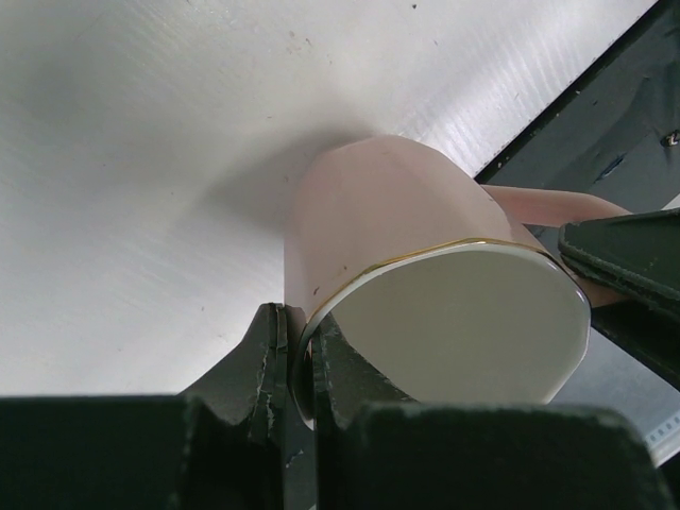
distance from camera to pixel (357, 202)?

138 millimetres

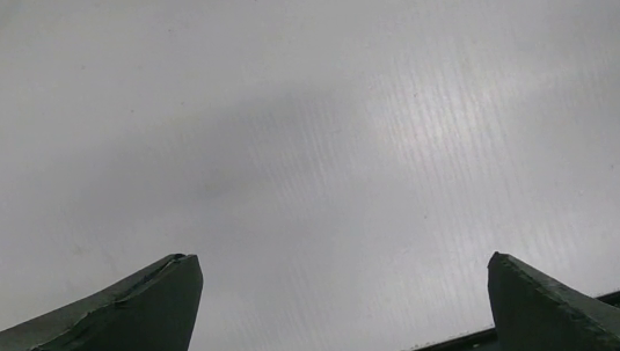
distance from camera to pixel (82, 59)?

317 millimetres

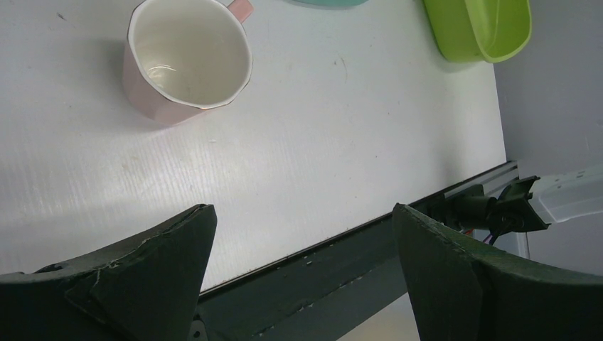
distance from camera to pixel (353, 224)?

439 millimetres

